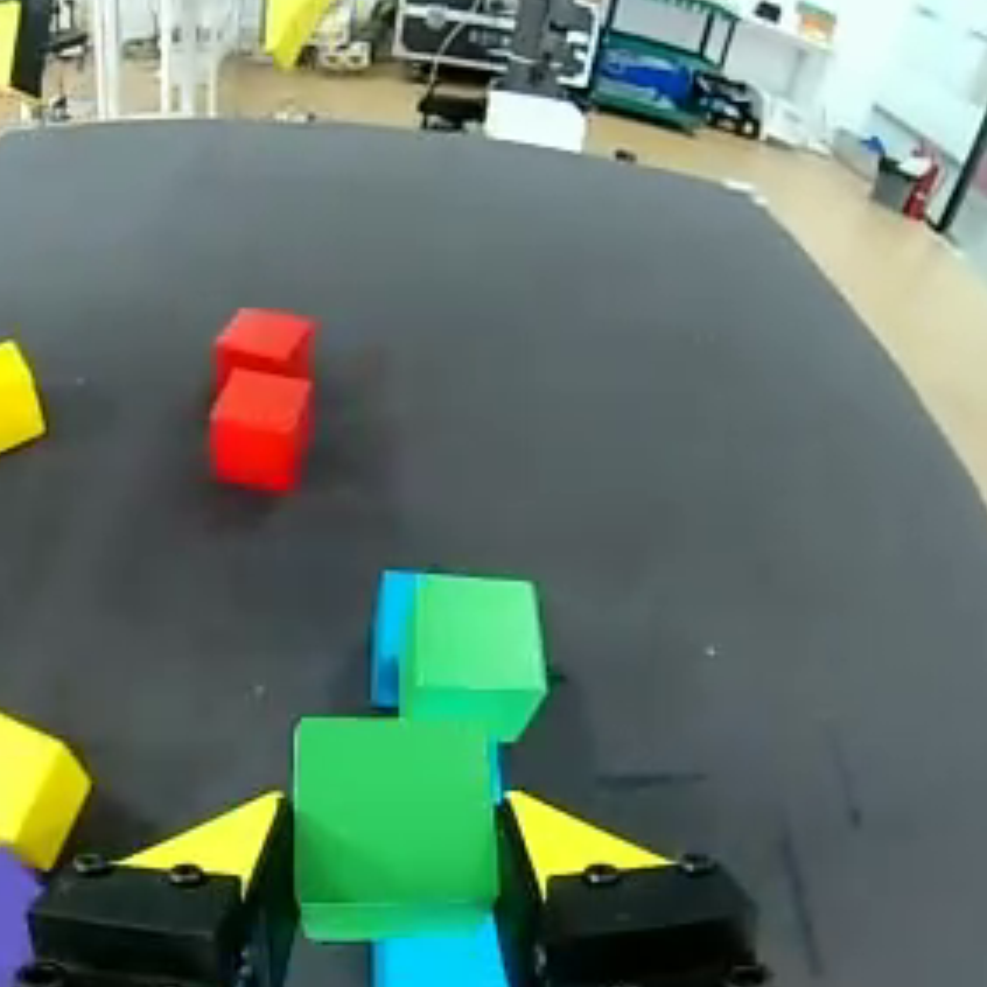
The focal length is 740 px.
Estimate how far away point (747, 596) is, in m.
0.26
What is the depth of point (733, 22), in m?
3.24
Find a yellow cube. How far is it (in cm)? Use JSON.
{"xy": [5, 785], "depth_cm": 15.3}
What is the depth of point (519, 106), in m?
2.12
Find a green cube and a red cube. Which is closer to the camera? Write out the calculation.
Green cube: pixel (474, 663), depth ≈ 16.2 cm
Red cube: pixel (264, 418), depth ≈ 25.0 cm
Depths: 16.2 < 25.0
Closer: green cube
